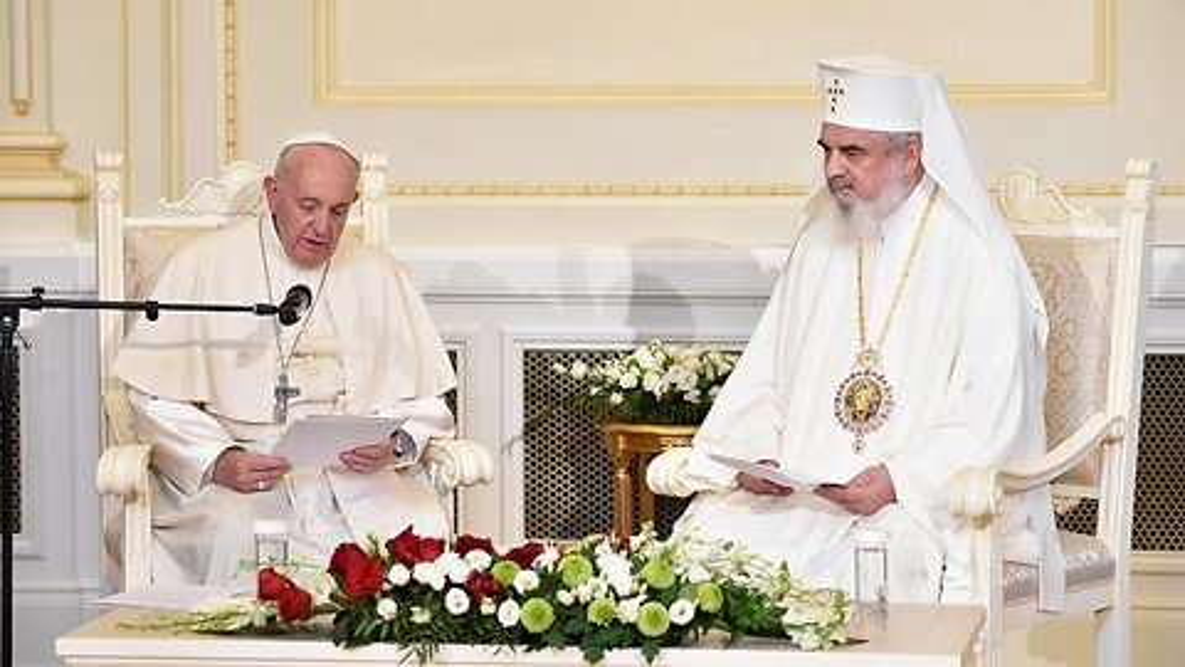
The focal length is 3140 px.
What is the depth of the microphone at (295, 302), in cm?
687.1
